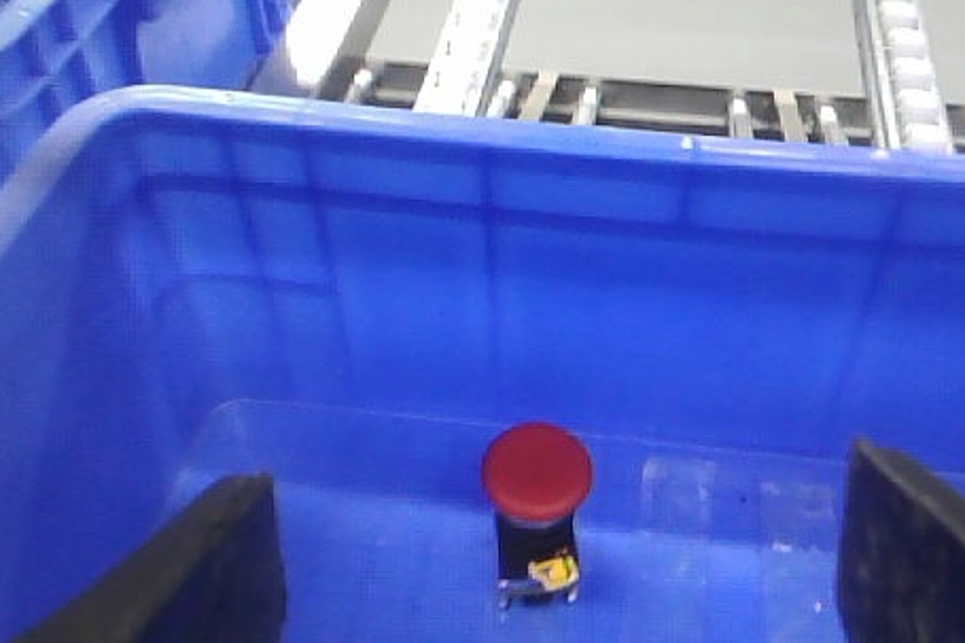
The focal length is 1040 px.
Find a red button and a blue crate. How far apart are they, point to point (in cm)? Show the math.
Red button: at (537, 467), depth ~ 35.5 cm
Blue crate: at (213, 283), depth ~ 41.5 cm
Gap across the image ~ 14.4 cm
Depth gap = 41.5 - 35.5 = 6.0 cm
Total distance = sqrt(gap across the image**2 + depth gap**2) = sqrt(14.4**2 + 6.0**2) = 15.6 cm
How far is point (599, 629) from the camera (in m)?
0.390
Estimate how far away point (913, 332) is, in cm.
38.1
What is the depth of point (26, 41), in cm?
40.8
